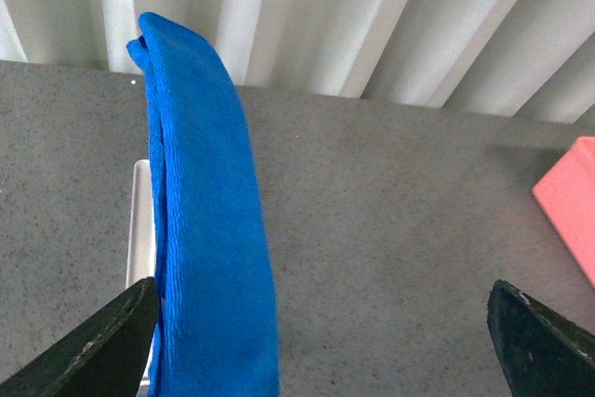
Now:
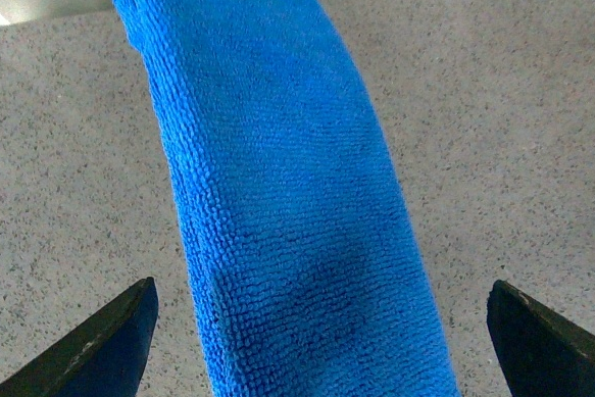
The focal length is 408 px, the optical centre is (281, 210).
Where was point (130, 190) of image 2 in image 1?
[91, 166]
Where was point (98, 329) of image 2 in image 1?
on the gripper
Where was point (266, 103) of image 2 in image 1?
[197, 92]
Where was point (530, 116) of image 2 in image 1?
[344, 173]
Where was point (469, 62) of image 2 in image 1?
[315, 142]
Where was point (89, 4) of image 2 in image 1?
[83, 65]
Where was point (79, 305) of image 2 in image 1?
[39, 224]
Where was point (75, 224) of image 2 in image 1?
[47, 178]
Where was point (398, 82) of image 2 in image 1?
[273, 143]
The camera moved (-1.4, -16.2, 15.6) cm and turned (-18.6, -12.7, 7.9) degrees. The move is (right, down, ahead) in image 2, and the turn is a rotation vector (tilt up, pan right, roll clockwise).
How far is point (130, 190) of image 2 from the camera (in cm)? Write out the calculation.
Match in image 1: (91, 166)
Lens distortion: small
Without the rotation = (91, 166) rotated by (18.6, 12.7, -7.9) degrees = (169, 53)
Disparity in y = 53 − 190 = -137 px
Pixels from centre = 53 − 210 = -157 px
Depth = (focal length × move down − pixels from centre × move ahead) / disparity = (408 × (-16.2) − (-157) × 15.6) / (-137) = (-6609.6 − (-2449.2)) / (-137) = -4160.4 / (-137) = 30.4 cm
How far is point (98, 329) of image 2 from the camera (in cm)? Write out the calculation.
Match in image 1: it moves with the camera, so can't triangulate
Estimated depth ≈ 7.9 cm
